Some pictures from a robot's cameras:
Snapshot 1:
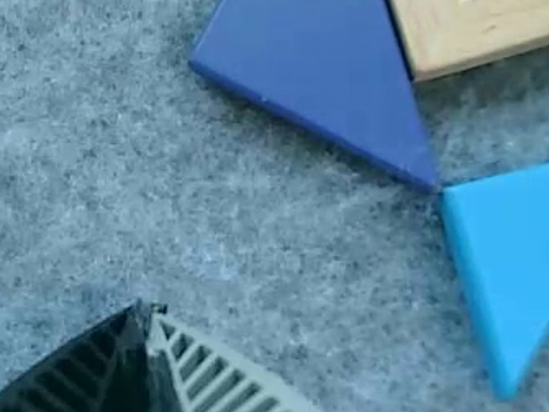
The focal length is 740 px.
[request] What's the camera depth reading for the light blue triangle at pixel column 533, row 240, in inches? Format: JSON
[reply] {"answer_in": 4.7}
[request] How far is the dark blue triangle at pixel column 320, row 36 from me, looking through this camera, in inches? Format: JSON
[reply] {"answer_in": 4.9}
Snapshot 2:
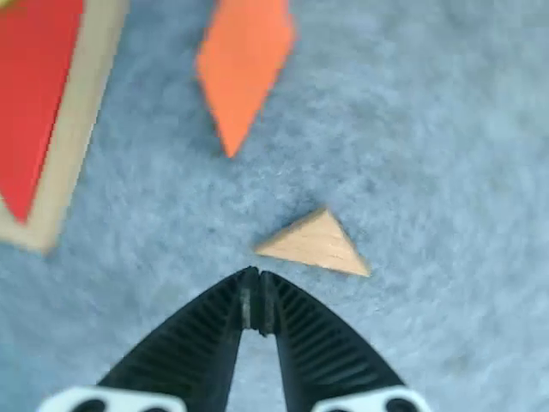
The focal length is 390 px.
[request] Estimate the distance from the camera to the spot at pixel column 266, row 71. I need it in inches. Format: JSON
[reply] {"answer_in": 5.2}
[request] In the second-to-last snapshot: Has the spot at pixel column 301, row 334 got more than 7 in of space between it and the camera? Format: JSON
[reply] {"answer": false}
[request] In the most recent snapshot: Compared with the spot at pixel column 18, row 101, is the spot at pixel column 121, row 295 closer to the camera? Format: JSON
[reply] {"answer": false}
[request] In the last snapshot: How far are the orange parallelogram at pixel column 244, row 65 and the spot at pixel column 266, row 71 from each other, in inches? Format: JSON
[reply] {"answer_in": 0.3}
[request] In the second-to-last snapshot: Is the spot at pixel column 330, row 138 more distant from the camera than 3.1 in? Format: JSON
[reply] {"answer": true}
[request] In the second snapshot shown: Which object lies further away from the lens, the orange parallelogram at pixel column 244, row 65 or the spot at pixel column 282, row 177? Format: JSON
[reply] {"answer": "spot at pixel column 282, row 177"}
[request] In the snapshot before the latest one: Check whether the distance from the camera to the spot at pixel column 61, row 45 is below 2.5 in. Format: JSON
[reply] {"answer": false}
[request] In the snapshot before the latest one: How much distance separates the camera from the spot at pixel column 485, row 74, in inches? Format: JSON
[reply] {"answer_in": 5.2}
